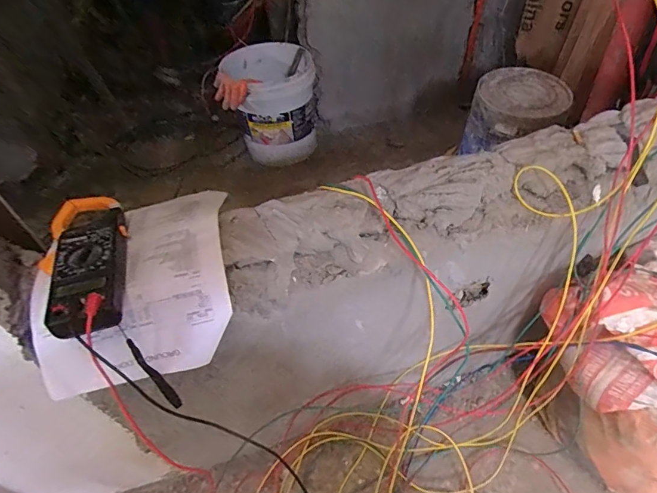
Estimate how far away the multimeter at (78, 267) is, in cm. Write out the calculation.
Opposite edges: (83, 198), (79, 337)
Physical span ≈ 16.5 cm
Span in pixels = √((83 - 79)² + (337 - 198)²) = 139 px
Focal length ≈ 430 px
Distance from the camera = focal length · physical span / span in pixels = 430 · 16.5 / 139 = 51.0 cm
